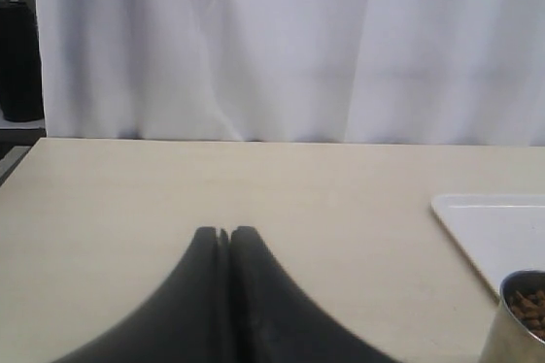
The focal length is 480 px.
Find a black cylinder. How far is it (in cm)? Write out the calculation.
Position in the image: (8, 21)
Endpoints: (6, 3), (26, 120)
Apparent size = √((26 - 6)² + (120 - 3)²) = 119 px
True size ≈ 19.6 cm
Distance = focal length × true size / apparent size = 480 × 19.6 / 119 = 79.1 cm
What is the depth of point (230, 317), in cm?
10.8
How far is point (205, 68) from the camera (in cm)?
63.9
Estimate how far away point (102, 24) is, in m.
0.605
